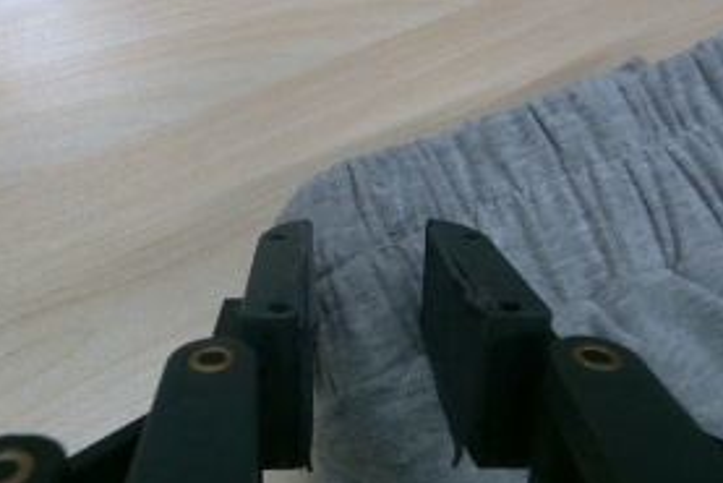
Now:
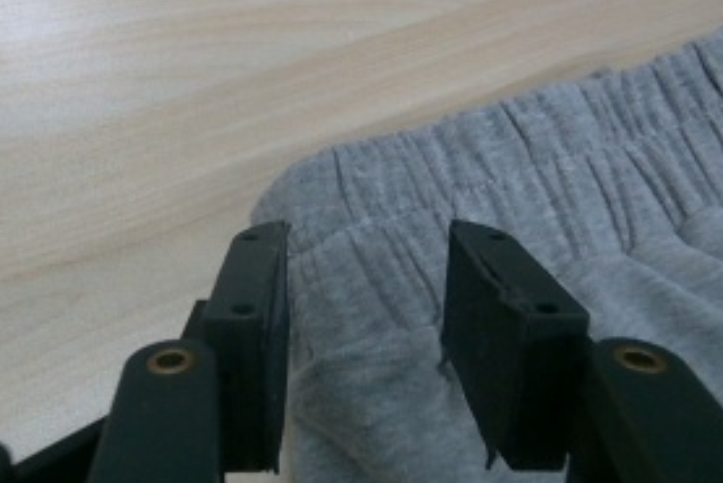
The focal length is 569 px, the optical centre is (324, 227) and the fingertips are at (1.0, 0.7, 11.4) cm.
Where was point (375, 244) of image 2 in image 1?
[396, 267]
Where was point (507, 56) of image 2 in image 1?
[529, 51]
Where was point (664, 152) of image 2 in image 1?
[711, 150]
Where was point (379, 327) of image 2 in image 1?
[406, 357]
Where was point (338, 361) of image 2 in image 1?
[363, 396]
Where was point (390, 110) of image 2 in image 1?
[406, 119]
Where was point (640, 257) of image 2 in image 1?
[687, 271]
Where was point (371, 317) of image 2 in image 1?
[398, 347]
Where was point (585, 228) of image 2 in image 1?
[623, 242]
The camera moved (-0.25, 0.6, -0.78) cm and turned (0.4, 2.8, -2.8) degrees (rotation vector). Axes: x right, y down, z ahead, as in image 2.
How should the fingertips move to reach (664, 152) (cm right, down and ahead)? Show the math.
Same point in image 1: (711, 150)
Lens distortion: small
Without the rotation = (711, 150) rotated by (-0.4, -2.8, 2.8) degrees = (674, 174)
Parallax in y = 174 − 152 = 22 px
Pixels from centre = 174 − 227 = -53 px
Depth = (focal length × move down − pixels from centre × move ahead) ÷ parallax = (569 × 0.6 − (-53) × (-0.78)) ÷ 22 = (341.4 − 41.34) ÷ 22 = 300.06 ÷ 22 = 13.6 cm
Right of the camera = (x − centre x) × depth ÷ focal length = (664 − 324) × 13.6 ÷ 569 = 8.1 cm
Down from the camera = (y − centre y) × depth ÷ focal length = (152 − 227) × 13.6 ÷ 569 = -1.8 cm
Offset = (right, down, depth) − fingertips = (8.1, -1.8, 13.6) − (1.0, 0.7, 11.4) = (7.1, -2.5, 2.2) cm
Would closing now pinch that exact spot? no
